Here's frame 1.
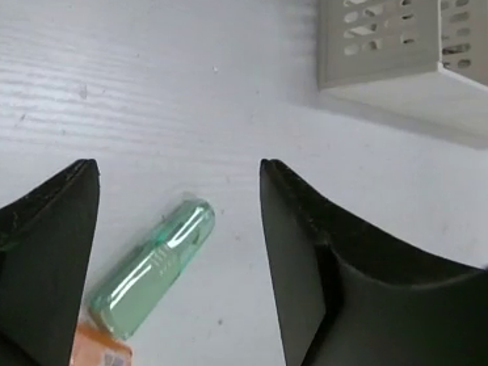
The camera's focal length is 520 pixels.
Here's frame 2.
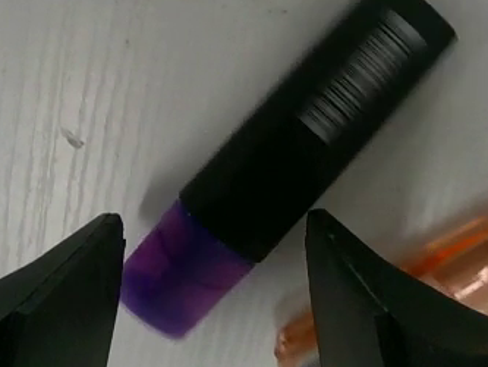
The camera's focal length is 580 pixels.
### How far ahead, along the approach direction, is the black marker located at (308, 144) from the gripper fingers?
0.6cm

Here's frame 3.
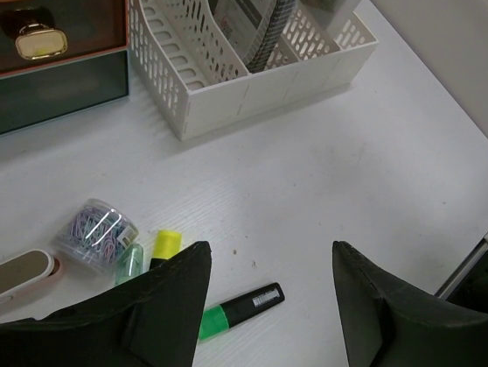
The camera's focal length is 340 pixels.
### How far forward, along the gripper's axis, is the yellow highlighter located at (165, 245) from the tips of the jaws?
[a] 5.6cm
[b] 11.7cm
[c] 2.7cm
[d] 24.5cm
b

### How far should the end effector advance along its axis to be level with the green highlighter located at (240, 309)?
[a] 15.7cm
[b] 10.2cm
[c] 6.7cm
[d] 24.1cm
c

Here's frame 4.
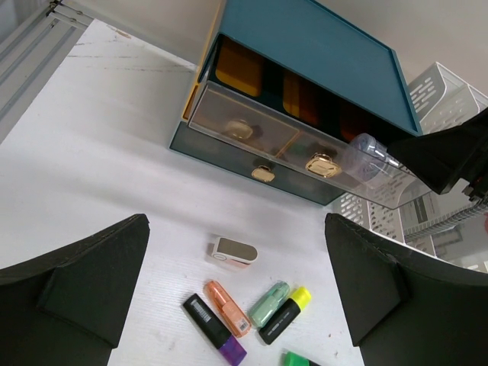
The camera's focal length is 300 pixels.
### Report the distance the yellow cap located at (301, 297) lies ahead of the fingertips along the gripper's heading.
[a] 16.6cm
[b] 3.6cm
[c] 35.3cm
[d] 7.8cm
d

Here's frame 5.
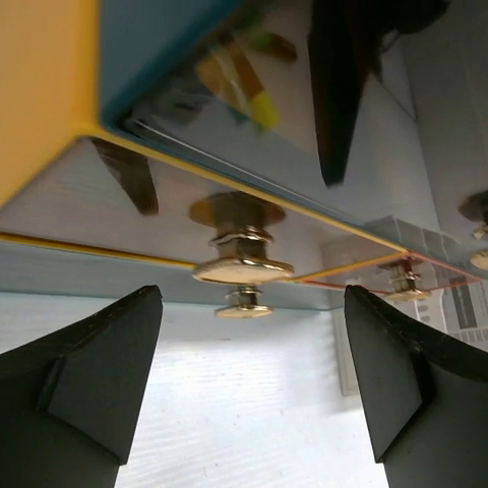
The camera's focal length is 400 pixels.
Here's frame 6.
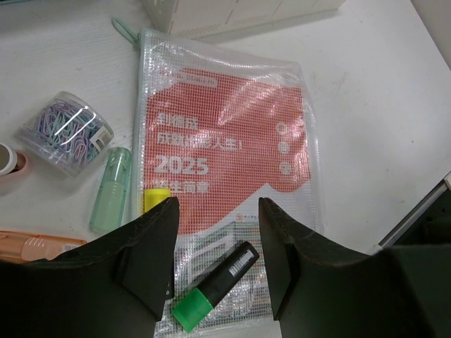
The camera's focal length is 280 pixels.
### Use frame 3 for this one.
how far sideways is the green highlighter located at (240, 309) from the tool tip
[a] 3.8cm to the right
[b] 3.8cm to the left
b

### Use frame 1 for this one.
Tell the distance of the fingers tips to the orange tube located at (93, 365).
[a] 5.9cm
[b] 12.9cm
b

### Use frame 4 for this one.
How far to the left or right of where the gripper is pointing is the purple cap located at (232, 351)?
1.2cm to the left

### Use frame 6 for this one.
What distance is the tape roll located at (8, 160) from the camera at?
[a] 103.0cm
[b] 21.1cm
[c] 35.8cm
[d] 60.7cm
b

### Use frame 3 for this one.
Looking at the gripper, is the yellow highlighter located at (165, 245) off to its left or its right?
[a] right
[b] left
b

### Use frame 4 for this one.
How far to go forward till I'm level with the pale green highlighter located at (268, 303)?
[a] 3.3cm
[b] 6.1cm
b

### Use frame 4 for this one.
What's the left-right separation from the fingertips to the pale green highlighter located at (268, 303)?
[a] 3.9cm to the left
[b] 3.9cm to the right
b

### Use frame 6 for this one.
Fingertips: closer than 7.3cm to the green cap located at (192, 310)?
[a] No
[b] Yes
a

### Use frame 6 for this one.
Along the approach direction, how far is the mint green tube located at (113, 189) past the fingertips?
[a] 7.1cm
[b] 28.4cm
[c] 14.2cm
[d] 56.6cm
a

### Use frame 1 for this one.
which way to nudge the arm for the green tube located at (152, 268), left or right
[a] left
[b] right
a

